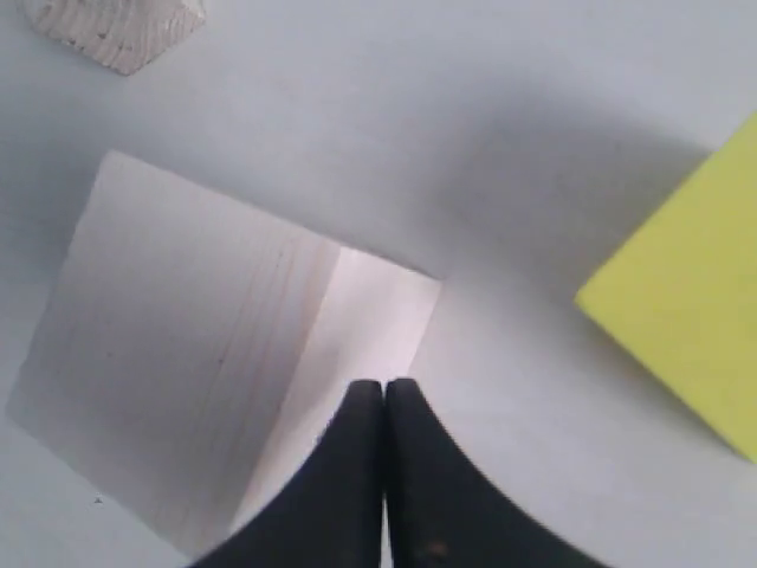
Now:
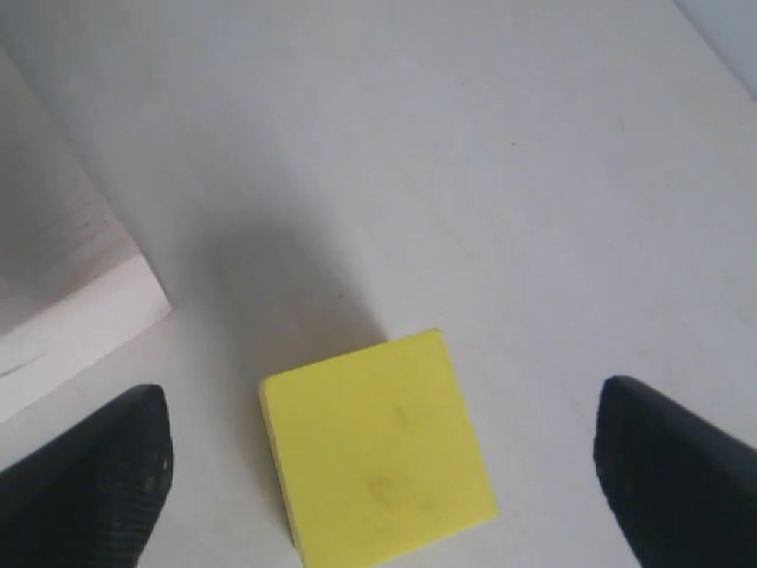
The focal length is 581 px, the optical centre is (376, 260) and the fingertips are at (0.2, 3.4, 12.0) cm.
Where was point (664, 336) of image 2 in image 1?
out of view
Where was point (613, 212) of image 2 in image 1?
out of view
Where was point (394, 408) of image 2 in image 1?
out of view
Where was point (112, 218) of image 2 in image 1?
[300, 231]
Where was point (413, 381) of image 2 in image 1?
out of view
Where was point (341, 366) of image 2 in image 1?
[670, 214]
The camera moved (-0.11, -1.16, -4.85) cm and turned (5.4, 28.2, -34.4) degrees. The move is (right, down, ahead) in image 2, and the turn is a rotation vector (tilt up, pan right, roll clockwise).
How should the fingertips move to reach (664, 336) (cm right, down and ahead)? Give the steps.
In image 1: out of view, so can't triangulate
Depth by eye ≈ 27.8 cm
Right of the camera ≈ 13.6 cm
Down from the camera ≈ 3.6 cm
From the fingertips = (right, down, depth) - fingertips = (13.6, 3.6, 27.8) - (0.2, 3.4, 12.0) = (13.4, 0.2, 15.8) cm
Would the fingertips close on that exact spot? no
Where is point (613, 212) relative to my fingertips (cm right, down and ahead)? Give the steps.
In image 1: out of view, so can't triangulate
Depth by eye ≈ 29.4 cm
Right of the camera = (x - centre x) * depth / focal length = (613 - 376) * 29.4 / 581 = 12.0 cm
Down from the camera = (y - centre y) * depth / focal length = (212 - 260) * 29.4 / 581 = -2.4 cm
From the fingertips = (right, down, depth) - fingertips = (12.0, -2.4, 29.4) - (0.2, 3.4, 12.0) = (11.8, -5.8, 17.4) cm
Would the fingertips close on that exact spot? no
